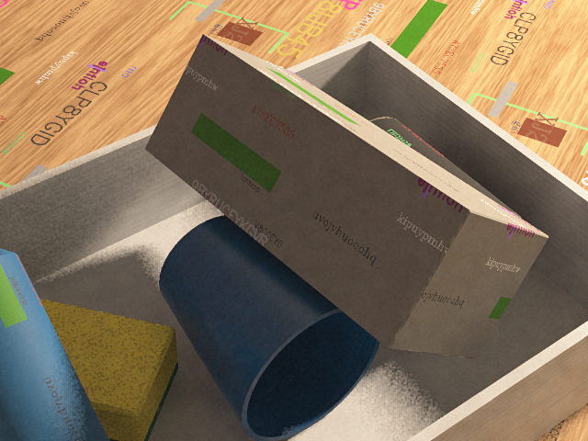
1. depth of the box near <344, 203>
Round it.
The depth is 50 centimetres.
2. Do you think the cup near <254, 322> or pixel <150, 311> is closer to the camera?
The cup near <254, 322> is the nearer one.
3. Give me the depth of pixel <221, 39>. Round it.
It's 82 centimetres away.
4. Is pixel <75, 315> less than 30 centimetres out from the lens?
no
5. Checking: how far is pixel <582, 432> from my camera right now? Round it.
57 centimetres or so.
6. Tell me whether pixel <221, 227> is closer to the camera than pixel <32, 149>.
yes
7. How far is pixel <378, 111> from me, looking through this camera? Round it.
I'd estimate 72 centimetres.
